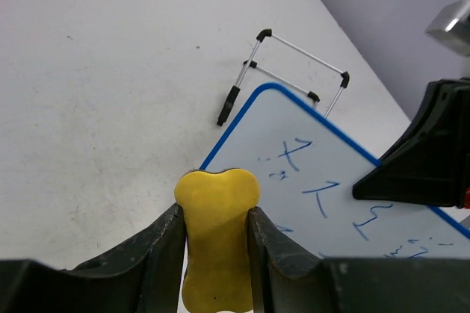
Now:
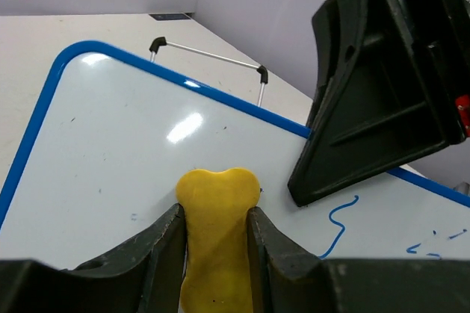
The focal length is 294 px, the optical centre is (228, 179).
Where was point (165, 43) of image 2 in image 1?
[270, 35]
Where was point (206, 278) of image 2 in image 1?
moved
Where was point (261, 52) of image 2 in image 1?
[360, 32]
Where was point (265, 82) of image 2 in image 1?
[344, 87]
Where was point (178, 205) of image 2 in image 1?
on the gripper
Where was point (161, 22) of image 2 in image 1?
out of view
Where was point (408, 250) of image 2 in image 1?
hidden
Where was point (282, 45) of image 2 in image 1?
[384, 31]
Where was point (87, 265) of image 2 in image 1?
on the gripper
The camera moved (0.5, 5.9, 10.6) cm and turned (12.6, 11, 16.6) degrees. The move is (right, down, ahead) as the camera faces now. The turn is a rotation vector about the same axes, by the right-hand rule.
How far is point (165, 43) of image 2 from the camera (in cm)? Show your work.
In image 1: (270, 35)
Lens distortion: small
Corrected for the turn = (270, 35) rotated by (-12.6, -11, -16.6) degrees = (182, 110)
Parallax in y = 110 - 43 = 67 px
Pixels from centre = 110 - 179 = -69 px
Depth = (focal length · move down - pixels from centre · move ahead) / parallax = (294 · 5.9 - (-69) · 10.6) / 67 = (1734.6 - (-731.4)) / 67 = 2466 / 67 = 36.8 cm
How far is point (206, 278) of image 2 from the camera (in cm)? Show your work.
In image 1: it moved, so can't triangulate
Depth by eye ≈ 13.6 cm
